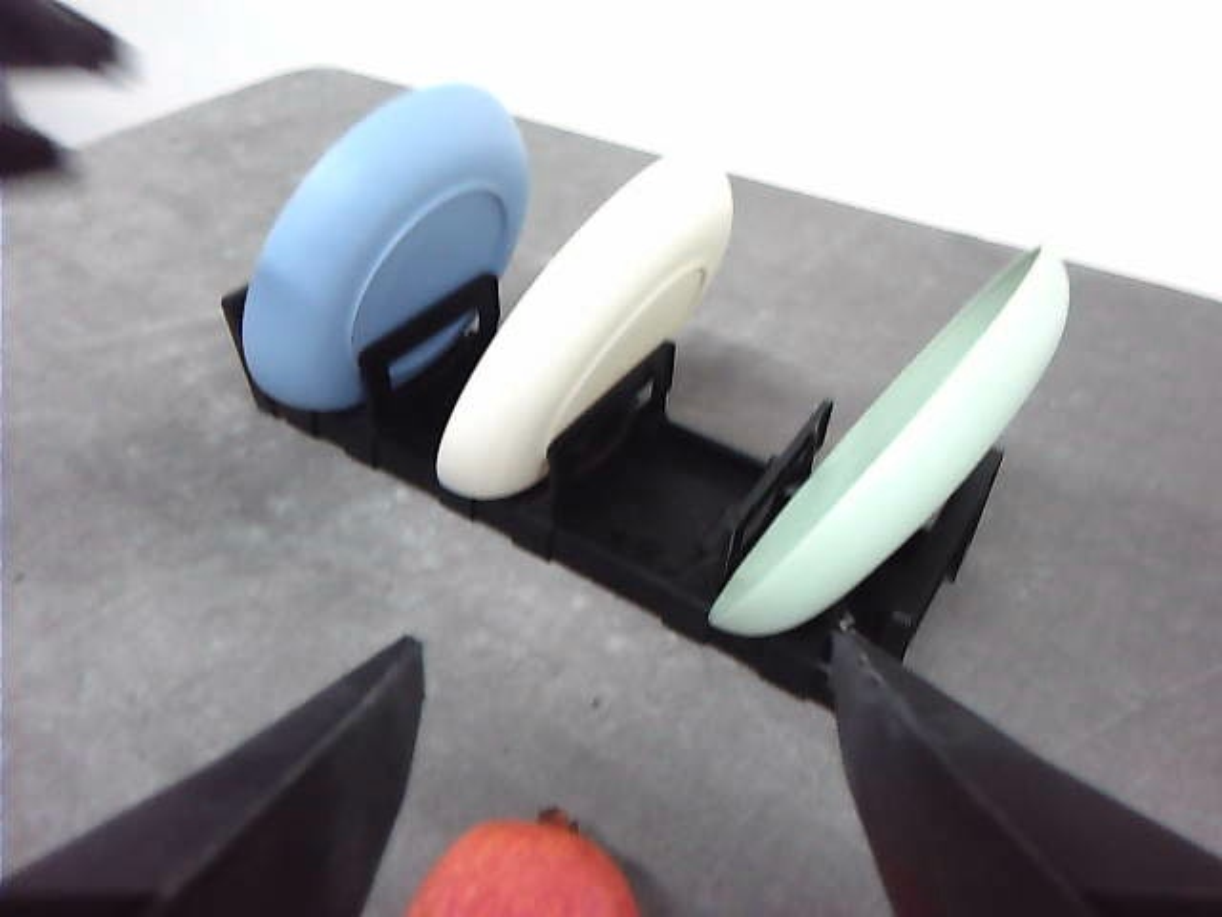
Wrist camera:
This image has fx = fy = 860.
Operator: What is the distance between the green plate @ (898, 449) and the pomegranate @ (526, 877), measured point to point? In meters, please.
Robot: 0.169
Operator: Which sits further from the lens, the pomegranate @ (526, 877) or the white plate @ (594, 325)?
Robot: white plate
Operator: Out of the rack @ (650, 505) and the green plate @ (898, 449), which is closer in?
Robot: green plate
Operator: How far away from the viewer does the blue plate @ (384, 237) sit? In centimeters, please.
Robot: 39.9
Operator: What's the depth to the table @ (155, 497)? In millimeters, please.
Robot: 473
